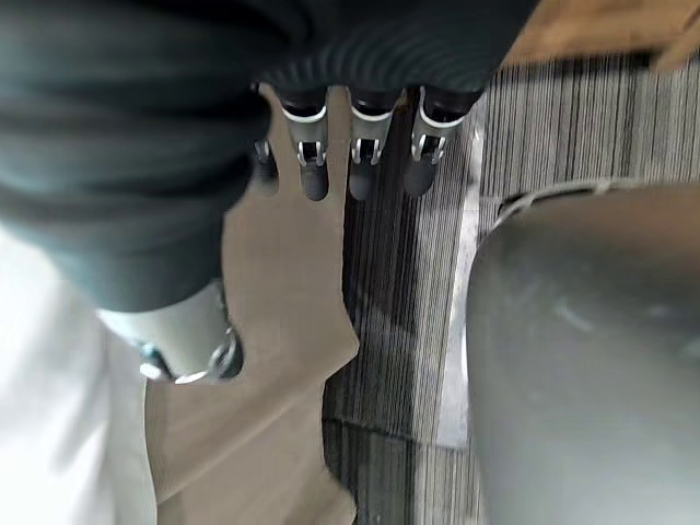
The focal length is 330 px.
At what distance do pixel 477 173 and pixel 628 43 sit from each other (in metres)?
0.254

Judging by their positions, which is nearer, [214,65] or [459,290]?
[214,65]

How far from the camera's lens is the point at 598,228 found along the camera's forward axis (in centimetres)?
14.6

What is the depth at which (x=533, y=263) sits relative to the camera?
17.0 cm

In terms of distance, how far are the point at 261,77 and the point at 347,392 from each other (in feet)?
2.158

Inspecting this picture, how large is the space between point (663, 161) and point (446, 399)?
498 millimetres

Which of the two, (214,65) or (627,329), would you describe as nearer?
(214,65)

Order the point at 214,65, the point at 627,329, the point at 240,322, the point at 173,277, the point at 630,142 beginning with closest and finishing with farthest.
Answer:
the point at 214,65 < the point at 173,277 < the point at 627,329 < the point at 240,322 < the point at 630,142

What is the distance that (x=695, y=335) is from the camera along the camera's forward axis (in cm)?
10.1

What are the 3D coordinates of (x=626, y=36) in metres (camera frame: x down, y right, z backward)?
(-0.326, 0.389, -0.439)

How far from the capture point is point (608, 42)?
0.455 meters

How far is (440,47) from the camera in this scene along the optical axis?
6.1cm

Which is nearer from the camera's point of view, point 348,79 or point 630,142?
point 348,79

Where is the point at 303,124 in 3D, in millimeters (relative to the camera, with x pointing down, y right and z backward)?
(-58, -14, -127)

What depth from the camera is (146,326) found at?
0.071 metres

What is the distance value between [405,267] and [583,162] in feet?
1.054

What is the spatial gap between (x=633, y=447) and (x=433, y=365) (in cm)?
50.2

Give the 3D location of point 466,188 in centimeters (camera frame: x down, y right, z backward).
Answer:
(-15.2, 21.8, -57.6)

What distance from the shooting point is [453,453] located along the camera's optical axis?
58.6 cm

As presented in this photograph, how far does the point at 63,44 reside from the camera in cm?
3.5

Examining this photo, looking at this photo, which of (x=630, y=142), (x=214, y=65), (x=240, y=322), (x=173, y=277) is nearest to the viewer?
(x=214, y=65)

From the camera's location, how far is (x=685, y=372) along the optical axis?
0.328 feet

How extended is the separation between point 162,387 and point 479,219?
525mm
